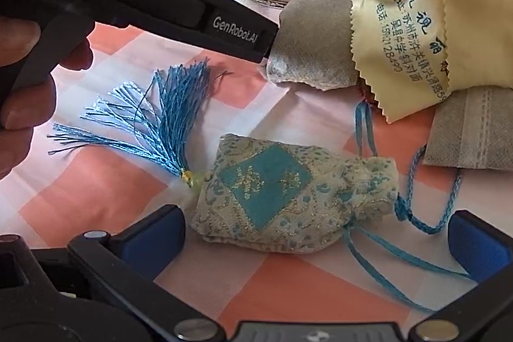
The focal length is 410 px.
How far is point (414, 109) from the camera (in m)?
0.195
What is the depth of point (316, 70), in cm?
20.0
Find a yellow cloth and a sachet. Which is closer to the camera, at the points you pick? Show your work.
Yellow cloth: at (446, 31), depth ≈ 17.6 cm
Sachet: at (294, 193), depth ≈ 14.2 cm
Compare the depths: 14.2 < 17.6
Closer to the camera: sachet
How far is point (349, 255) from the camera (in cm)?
14.5
